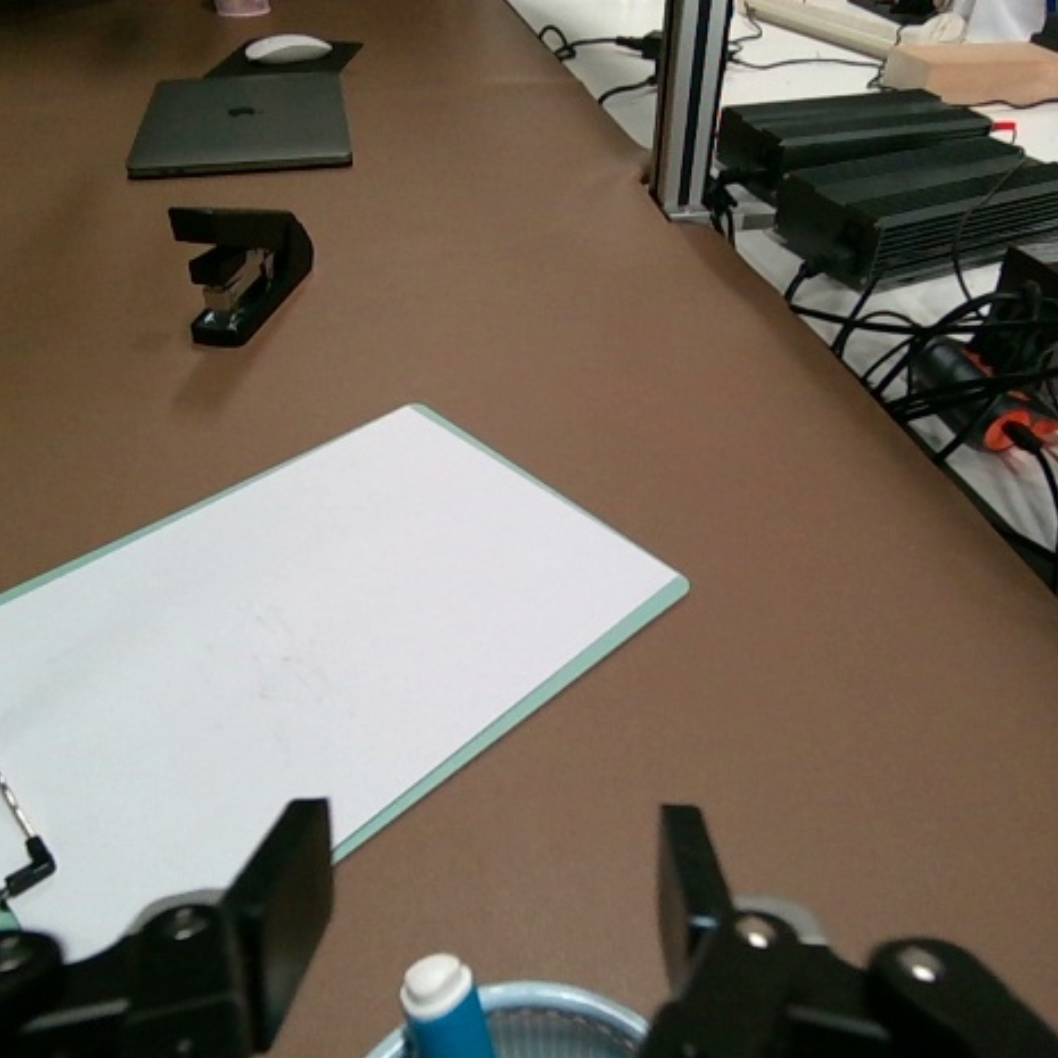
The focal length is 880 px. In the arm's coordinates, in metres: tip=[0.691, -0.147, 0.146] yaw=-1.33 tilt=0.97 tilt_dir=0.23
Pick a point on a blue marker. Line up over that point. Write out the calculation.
Blue marker: at (440, 999)
Spot straight below the gripper: (508, 966)
Error right in the image ~ -0.012 m
Error up in the image ~ -0.016 m
Image right, in the arm's axes = (cos(yaw), sin(yaw)) = (cos(-1.33), sin(-1.33)) = (0.238, -0.971)
Image up, in the arm's axes = (-sin(yaw), cos(yaw)) = (0.971, 0.238)
Move = error right * image right + error up * image up = -0.012 * (0.238, -0.971) + (-0.016) * (0.971, 0.238) = (-0.018, 0.008) m
Goal = tip + move = (0.691, -0.147) + (-0.018, 0.008) = (0.673, -0.139) m
Distance to move = sqrt((-0.018)**2 + 0.008**2) = 0.01970 m
Lined up before the move (within 0.02 m)? 0.01970 < 0.02, so yes
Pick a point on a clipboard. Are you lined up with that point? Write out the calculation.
Clipboard: at (333, 631)
Spot straight below the gripper: (508, 966)
Error right in the image ~ -0.088 m
Error up in the image ~ 0.188 m
Image right, in the arm's axes = (cos(yaw), sin(yaw)) = (cos(-1.33), sin(-1.33)) = (0.238, -0.971)
Image up, in the arm's axes = (-sin(yaw), cos(yaw)) = (0.971, 0.238)
Move = error right * image right + error up * image up = -0.088 * (0.238, -0.971) + 0.188 * (0.971, 0.238) = (0.162, 0.130) m
Goal = tip + move = (0.691, -0.147) + (0.162, 0.130) = (0.853, -0.017) m
Distance to move = sqrt(0.162**2 + 0.130**2) = 0.208 m
Lined up (within 0.02 m)? 0.208 >= 0.02, so no
